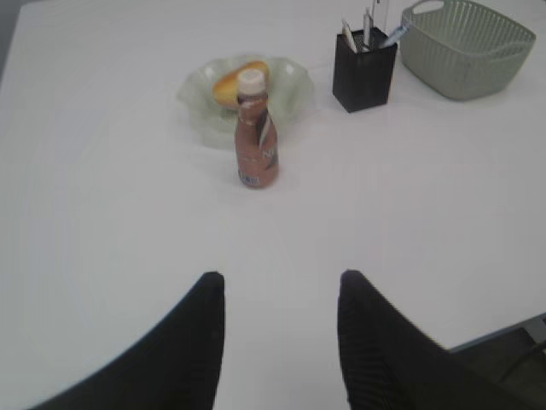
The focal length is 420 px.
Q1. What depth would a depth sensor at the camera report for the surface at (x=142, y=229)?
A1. Roughly 54.9 centimeters

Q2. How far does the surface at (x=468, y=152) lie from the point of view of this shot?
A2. Roughly 61.8 centimeters

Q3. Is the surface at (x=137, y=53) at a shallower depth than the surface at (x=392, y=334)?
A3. No

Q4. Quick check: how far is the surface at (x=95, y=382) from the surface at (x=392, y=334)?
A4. Roughly 5.5 centimeters

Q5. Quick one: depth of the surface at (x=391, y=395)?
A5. Roughly 7.2 centimeters

